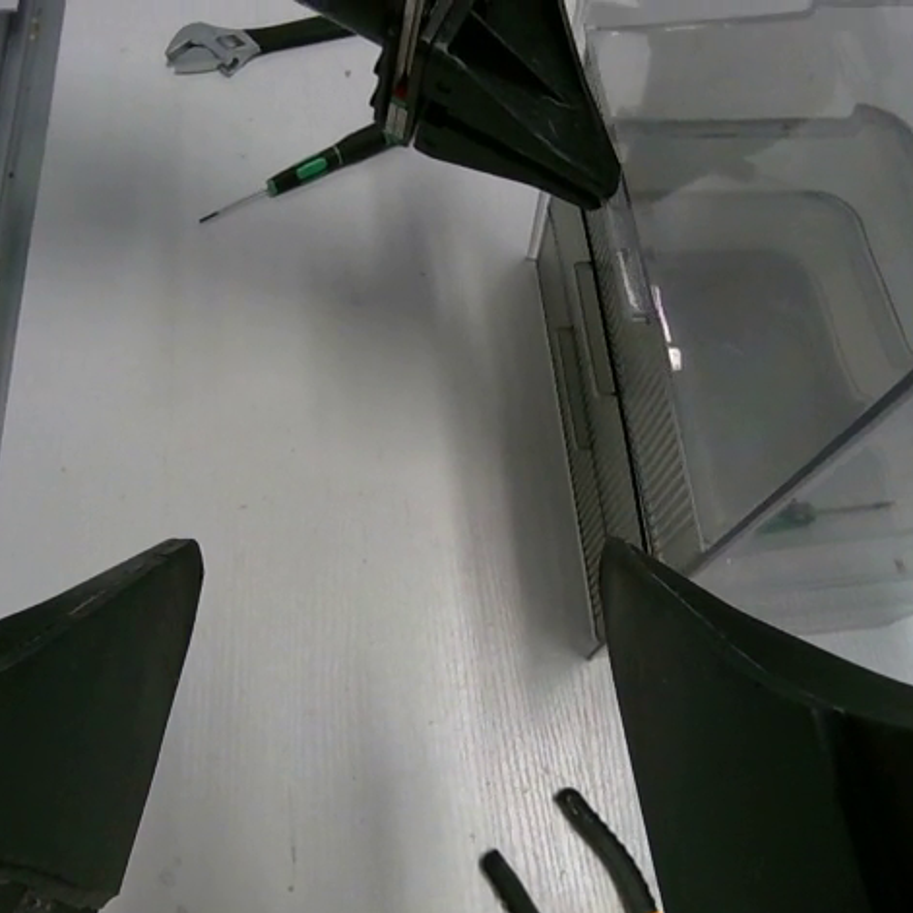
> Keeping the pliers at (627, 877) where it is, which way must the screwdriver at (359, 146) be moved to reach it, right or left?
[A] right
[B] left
[A]
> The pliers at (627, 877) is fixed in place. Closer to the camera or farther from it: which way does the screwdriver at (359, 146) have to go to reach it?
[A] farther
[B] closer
[B]
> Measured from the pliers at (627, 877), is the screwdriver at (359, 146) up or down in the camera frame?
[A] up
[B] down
[A]
